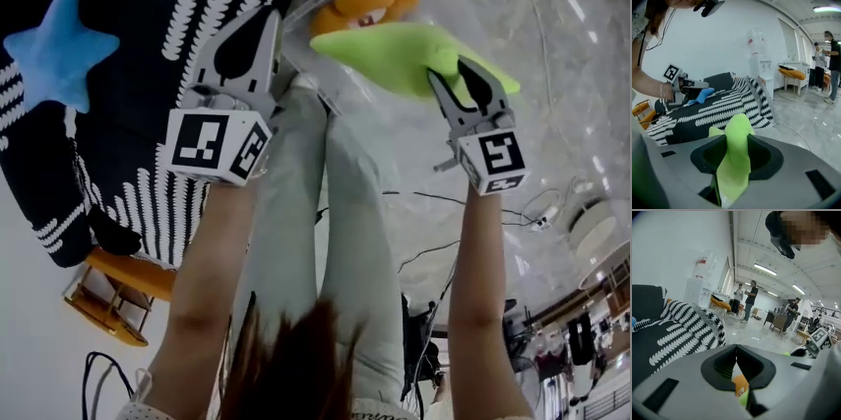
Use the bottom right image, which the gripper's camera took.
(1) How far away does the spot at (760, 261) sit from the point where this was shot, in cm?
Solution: About 224.3 cm.
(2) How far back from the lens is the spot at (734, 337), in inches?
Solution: About 45.0 in.
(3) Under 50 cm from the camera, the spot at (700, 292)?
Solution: No.
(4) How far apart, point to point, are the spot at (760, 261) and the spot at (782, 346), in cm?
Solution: About 342.3 cm.
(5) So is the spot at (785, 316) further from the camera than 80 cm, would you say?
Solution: Yes.
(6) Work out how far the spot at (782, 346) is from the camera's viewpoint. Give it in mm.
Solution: About 1245 mm.
